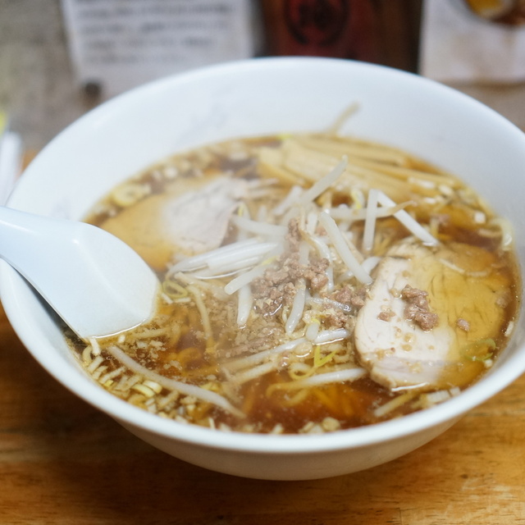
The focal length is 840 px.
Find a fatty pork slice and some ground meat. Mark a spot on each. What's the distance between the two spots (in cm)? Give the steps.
Fatty pork slice: pixel (453, 307), depth ~ 31.4 cm
Ground meat: pixel (418, 308), depth ~ 30.8 cm
Difference in the image plane ~ 1.4 cm
Depth difference = 31.4 - 30.8 = 0.6 cm
Distance = sqrt(difference in the image plane**2 + depth difference**2) = sqrt(1.4**2 + 0.6**2) = 1.5 cm
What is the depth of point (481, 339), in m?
0.302
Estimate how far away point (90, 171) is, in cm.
36.6
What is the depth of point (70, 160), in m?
0.351
